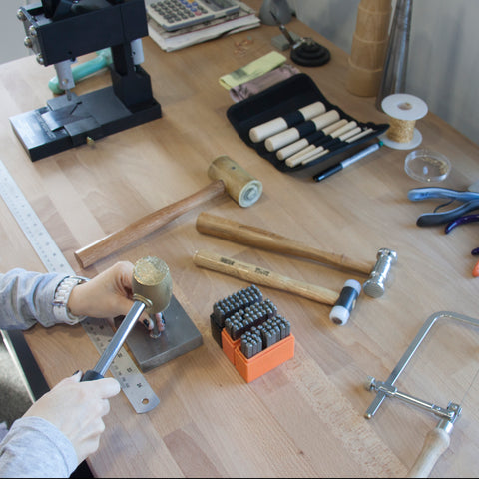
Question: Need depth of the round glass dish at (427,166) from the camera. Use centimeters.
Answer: 139.6 centimeters

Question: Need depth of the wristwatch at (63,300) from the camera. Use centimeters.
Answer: 115.4 centimeters

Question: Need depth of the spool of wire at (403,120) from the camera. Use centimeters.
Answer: 139.7 centimeters

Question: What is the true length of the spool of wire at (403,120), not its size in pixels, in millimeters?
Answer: 90 millimeters

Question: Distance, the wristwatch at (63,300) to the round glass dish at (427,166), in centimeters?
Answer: 61.4 centimeters

